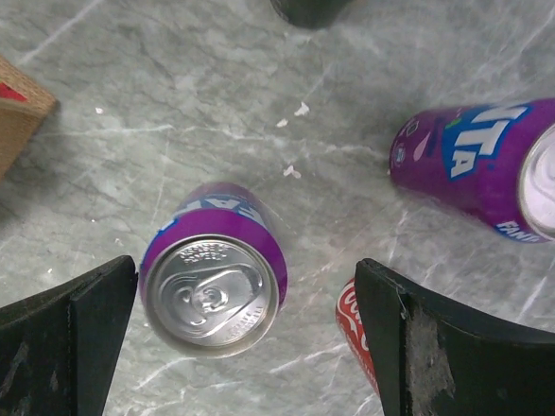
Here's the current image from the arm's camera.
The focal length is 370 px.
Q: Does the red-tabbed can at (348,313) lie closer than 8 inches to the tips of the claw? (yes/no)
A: Yes.
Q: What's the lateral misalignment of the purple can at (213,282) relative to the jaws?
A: Left 0.6 inches.
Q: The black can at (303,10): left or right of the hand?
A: Right.
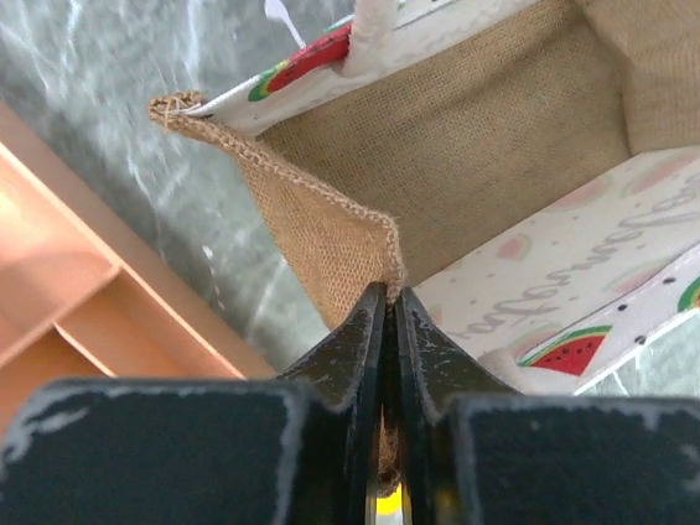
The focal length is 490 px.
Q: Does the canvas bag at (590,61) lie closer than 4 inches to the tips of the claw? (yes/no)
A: No.
